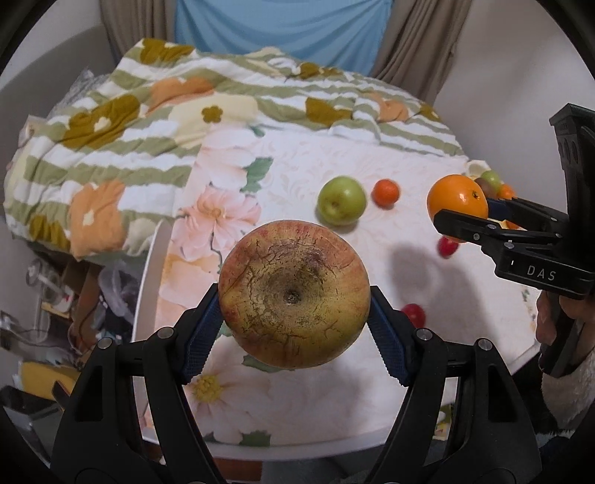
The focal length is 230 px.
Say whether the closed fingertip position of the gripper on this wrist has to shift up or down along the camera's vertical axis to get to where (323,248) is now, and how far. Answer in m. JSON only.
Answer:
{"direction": "up", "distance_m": 0.026}

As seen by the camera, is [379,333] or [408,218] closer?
[379,333]

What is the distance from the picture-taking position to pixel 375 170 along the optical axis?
32.5cm

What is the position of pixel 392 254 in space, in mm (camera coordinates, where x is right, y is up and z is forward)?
(112, -31, 250)

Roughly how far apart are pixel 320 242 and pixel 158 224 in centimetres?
15.6

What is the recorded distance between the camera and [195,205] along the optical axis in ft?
0.789

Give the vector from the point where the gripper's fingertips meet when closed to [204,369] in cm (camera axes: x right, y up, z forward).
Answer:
(-7.8, -8.7, 2.7)

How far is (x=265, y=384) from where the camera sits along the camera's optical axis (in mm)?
160

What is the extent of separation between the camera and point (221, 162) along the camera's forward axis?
0.283 meters

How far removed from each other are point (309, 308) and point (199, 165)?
0.255 m

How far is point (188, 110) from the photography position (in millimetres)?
576

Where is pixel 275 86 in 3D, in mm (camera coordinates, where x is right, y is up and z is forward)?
(-78, 523, 732)

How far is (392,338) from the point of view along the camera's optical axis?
0.072 metres

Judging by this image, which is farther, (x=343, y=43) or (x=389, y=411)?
(x=343, y=43)

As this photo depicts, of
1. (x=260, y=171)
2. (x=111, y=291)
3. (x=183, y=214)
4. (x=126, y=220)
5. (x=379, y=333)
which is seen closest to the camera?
(x=379, y=333)

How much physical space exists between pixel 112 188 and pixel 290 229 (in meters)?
0.598

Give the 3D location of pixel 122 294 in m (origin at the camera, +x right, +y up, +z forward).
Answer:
(-0.466, -0.178, 0.465)

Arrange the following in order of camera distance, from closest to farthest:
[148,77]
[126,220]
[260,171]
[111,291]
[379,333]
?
[379,333] < [260,171] < [126,220] < [111,291] < [148,77]

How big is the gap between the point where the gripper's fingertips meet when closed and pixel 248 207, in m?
0.145

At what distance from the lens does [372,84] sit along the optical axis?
1.016 metres

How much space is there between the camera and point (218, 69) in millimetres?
653

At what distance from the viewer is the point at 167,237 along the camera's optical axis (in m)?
0.198

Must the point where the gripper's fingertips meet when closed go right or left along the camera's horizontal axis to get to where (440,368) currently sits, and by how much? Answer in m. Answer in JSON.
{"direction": "right", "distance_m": 0.045}

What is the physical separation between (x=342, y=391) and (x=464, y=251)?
262 millimetres

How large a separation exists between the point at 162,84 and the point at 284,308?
0.877m

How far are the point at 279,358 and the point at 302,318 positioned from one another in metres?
0.021

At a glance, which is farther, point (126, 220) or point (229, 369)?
point (126, 220)
